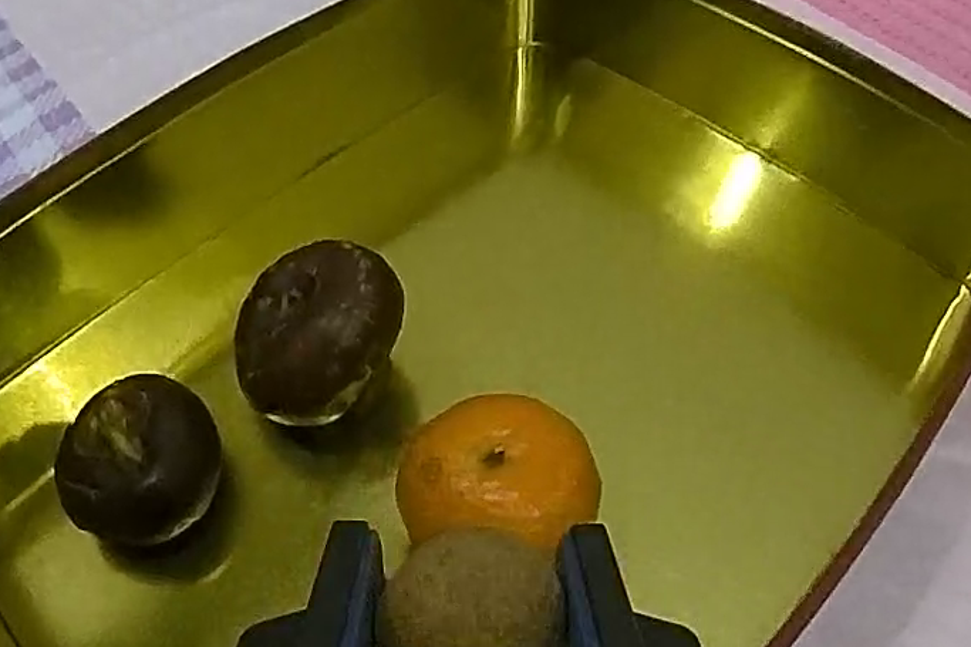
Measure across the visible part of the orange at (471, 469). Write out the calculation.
Actual size ≈ 3.7 cm
Opposite edges: (398, 467), (598, 475)
Apparent size = sqrt((598 - 398)^2 + (475 - 467)^2) = 200 px
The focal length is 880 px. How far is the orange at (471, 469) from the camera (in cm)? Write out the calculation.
Distance from the camera = focal length * actual size / apparent size = 880 * 3.7 / 200 = 16.3 cm
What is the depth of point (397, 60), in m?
0.244
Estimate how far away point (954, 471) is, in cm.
18.1
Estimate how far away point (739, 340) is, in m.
0.205
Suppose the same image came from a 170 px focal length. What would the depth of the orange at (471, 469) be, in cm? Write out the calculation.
Distance from the camera = focal length * actual size / apparent size = 170 * 3.7 / 200 = 3.1 cm
